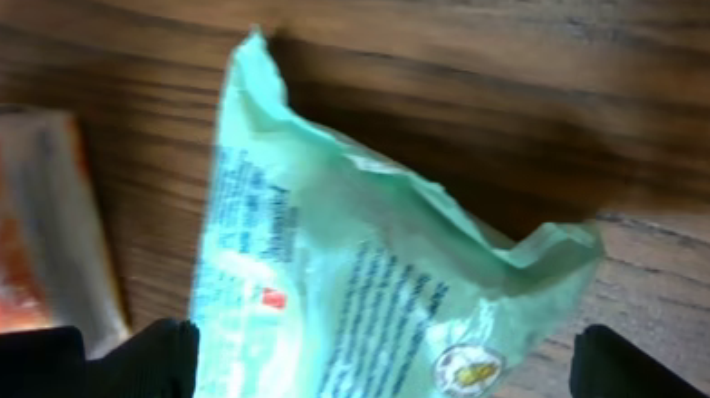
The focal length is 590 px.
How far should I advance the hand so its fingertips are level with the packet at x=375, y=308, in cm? 1.2 cm
